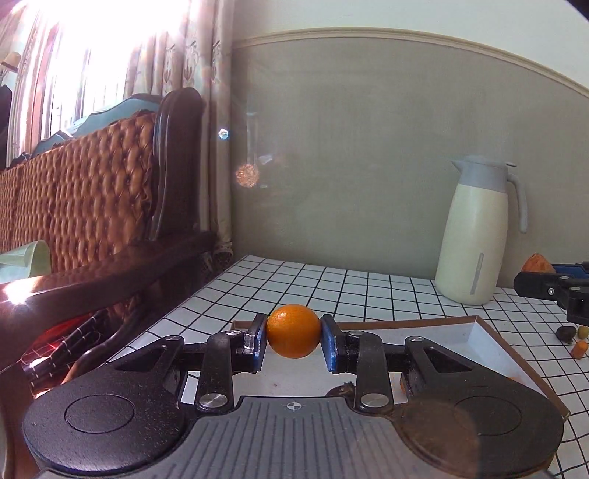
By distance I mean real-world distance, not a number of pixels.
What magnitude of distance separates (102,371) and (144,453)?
36 millimetres

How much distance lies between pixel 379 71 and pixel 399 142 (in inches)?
6.69

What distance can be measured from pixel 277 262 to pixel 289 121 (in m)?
0.325

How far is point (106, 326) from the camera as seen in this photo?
0.492 m

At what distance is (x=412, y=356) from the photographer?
0.083m

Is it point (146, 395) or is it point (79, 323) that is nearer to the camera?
point (146, 395)

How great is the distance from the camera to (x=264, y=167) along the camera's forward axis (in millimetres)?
625

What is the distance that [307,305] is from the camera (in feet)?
1.458

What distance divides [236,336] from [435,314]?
41.1 cm

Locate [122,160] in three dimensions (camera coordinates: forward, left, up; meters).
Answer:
(0.507, 0.388, 0.211)

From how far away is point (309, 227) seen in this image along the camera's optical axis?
0.635m

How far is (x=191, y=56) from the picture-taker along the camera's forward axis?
517 mm

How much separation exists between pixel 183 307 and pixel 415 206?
49.9cm

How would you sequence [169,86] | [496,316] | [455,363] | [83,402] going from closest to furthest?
[83,402] < [455,363] < [496,316] < [169,86]

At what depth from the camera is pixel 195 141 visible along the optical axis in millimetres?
568

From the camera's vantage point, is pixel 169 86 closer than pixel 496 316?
No

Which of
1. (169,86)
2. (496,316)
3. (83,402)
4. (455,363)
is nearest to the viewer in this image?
(83,402)

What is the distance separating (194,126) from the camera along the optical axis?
0.553 meters

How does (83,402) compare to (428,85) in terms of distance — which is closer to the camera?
(83,402)

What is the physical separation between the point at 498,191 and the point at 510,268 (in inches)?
10.02

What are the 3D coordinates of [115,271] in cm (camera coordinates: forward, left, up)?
(35.5, 27.1, -2.5)

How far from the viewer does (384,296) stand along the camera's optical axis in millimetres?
483

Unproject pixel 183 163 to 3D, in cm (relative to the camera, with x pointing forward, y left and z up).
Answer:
(54.8, 24.2, 20.0)
